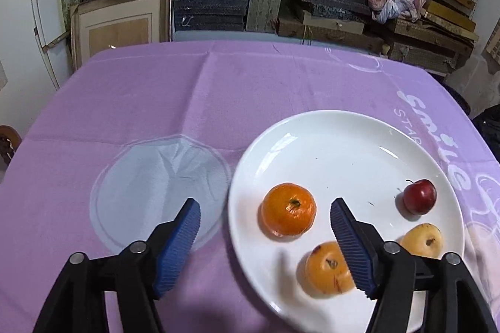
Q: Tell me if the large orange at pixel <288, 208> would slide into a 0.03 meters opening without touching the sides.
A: Nope
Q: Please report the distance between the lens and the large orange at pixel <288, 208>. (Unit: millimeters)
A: 172 millimeters
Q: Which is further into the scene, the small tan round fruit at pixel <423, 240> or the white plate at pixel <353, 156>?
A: The white plate
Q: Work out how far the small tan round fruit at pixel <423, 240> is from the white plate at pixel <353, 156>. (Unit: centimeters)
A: 13.6 centimeters
